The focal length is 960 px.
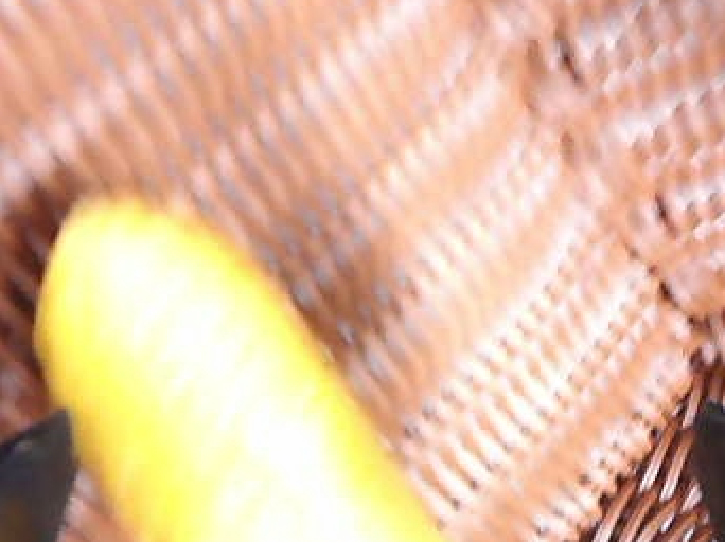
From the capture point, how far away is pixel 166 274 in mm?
150

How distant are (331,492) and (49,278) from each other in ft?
0.19

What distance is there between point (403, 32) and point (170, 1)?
4.8 cm

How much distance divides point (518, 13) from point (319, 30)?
45 millimetres

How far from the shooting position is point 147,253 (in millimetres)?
151

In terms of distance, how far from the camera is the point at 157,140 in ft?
0.61

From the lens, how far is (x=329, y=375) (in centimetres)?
15.7

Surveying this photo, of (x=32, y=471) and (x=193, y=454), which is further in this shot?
(x=193, y=454)

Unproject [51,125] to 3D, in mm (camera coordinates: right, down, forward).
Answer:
(-58, -27, 181)

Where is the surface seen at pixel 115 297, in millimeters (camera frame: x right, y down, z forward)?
(-37, 4, 147)

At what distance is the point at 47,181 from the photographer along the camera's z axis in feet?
0.59

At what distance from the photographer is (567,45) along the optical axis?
207mm

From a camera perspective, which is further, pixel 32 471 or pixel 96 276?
pixel 96 276

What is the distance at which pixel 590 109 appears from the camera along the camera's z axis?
21.0 centimetres

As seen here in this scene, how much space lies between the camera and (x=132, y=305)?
14.7 centimetres

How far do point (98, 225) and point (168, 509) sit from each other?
0.05m

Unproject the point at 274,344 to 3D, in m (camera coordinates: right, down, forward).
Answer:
(-0.014, 0.011, 0.151)

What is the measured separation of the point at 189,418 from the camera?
141mm

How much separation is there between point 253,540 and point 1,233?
7.9 centimetres
